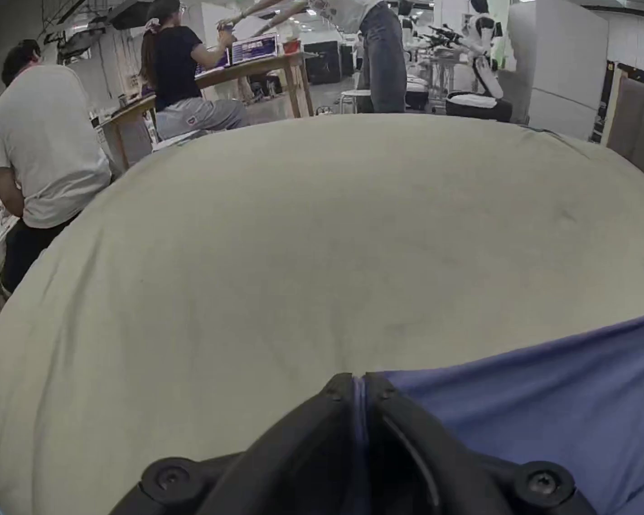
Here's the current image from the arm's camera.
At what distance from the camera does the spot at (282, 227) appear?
11.8 inches, roughly.
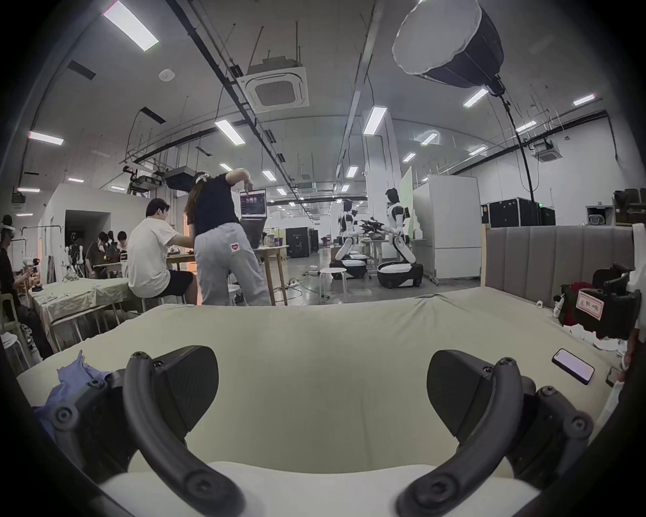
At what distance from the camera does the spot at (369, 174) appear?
215.4 inches, roughly.
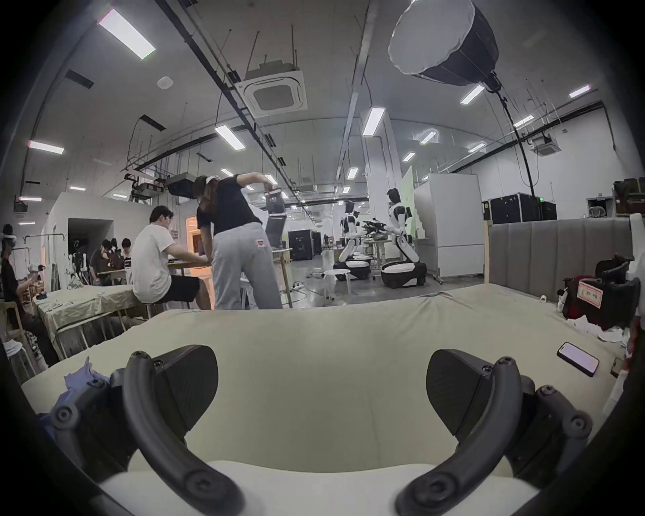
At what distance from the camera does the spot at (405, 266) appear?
106.3 inches, roughly.
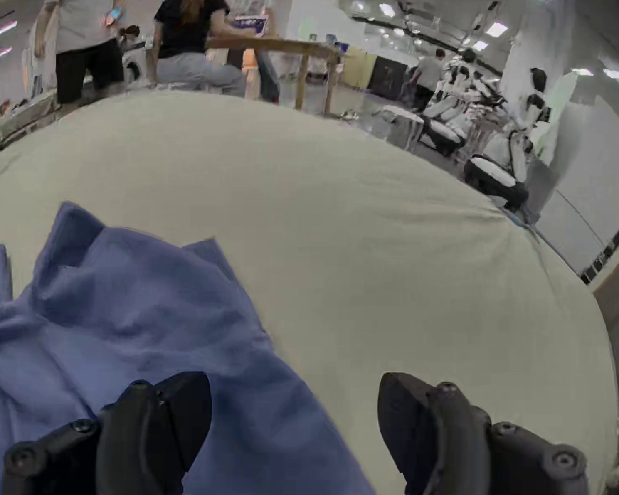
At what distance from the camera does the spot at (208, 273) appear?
6.4 inches, roughly.
